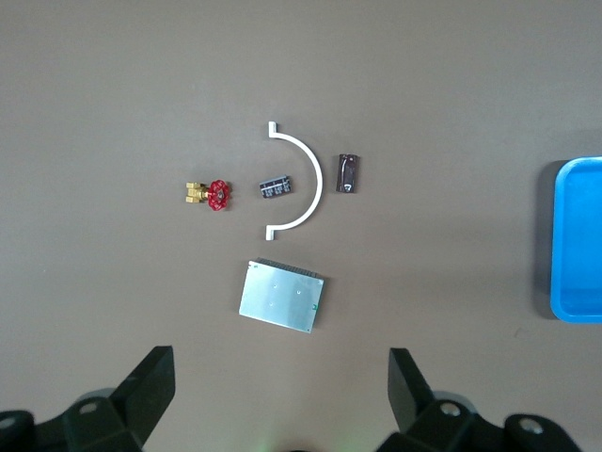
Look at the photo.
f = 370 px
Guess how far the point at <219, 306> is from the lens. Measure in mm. 674 millimetres
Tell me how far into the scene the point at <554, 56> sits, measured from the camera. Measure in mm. 558 millimetres
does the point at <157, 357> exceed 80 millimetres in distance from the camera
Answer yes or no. Yes
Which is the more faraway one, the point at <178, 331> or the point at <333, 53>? The point at <178, 331>
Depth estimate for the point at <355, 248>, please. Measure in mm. 633 millimetres
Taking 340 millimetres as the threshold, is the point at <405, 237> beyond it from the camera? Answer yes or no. Yes
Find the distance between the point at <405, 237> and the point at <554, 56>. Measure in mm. 358 millimetres
